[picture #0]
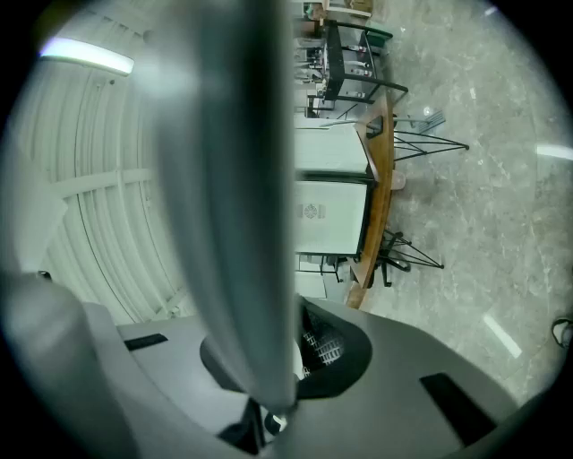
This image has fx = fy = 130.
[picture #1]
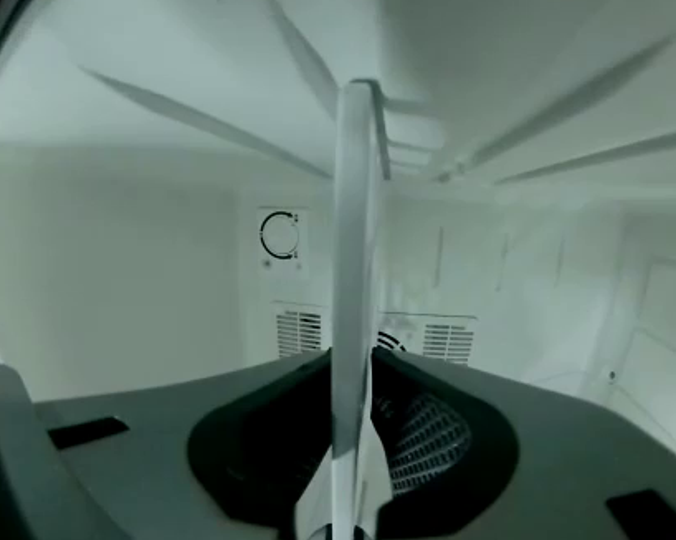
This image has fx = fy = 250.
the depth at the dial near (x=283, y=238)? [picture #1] 229 mm.
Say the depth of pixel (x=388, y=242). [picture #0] 1337 mm.
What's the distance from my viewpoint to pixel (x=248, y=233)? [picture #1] 234 mm.
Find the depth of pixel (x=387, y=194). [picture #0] 497 mm.
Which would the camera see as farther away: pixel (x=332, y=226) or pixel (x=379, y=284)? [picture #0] Pixel (x=379, y=284).
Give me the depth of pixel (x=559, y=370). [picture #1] 207 mm.
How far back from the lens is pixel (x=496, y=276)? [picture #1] 201 mm.
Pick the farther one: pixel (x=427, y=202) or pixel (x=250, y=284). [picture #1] Pixel (x=250, y=284).
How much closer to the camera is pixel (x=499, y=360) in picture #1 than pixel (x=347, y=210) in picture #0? 602 mm.
